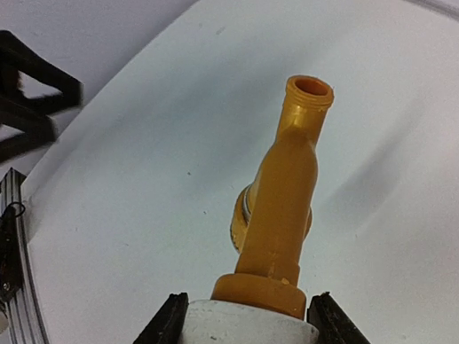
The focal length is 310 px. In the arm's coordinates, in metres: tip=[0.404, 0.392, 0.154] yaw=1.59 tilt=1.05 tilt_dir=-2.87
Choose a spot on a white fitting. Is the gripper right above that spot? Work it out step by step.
White fitting: at (226, 335)
Going straight down, the gripper lands at: (256, 309)
Offset right in the image ≈ 0.006 m, ignoring height (the point only appears left of the landing spot because of the viewpoint)
Offset up in the image ≈ -0.008 m
Image right, in the arm's axes = (cos(yaw), sin(yaw)) = (cos(1.59), sin(1.59)) = (-0.019, 1.000)
Image up, in the arm's axes = (-sin(yaw), cos(yaw)) = (-1.000, -0.019)
Move = offset right × image right + offset up × image up = 0.006 × (-0.019, 1.000) + (-0.008) × (-1.000, -0.019) = (0.008, 0.006) m
Target = tip + move = (0.404, 0.392) + (0.008, 0.006) = (0.412, 0.398) m
Distance to move = √(0.008² + 0.006²) = 0.010 m
Lined up (within 0.02 m)? 0.010 < 0.02, so yes
